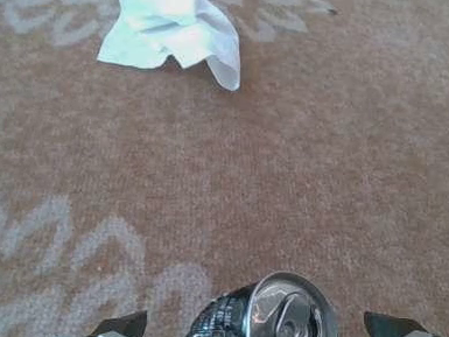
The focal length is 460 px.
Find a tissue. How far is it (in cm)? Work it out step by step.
Location: (163, 20)
Endpoints: (119, 17), (238, 44)
Size in pixels = sqrt((238 - 119)^2 + (44 - 17)^2) = 122 px
Actual size ≈ 11.0 cm
Distance = focal length * actual size / size in pixels = 460 * 11.0 / 122 = 41.5 cm
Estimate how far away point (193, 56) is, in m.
0.353
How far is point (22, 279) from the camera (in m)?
0.240
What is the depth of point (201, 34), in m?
0.371
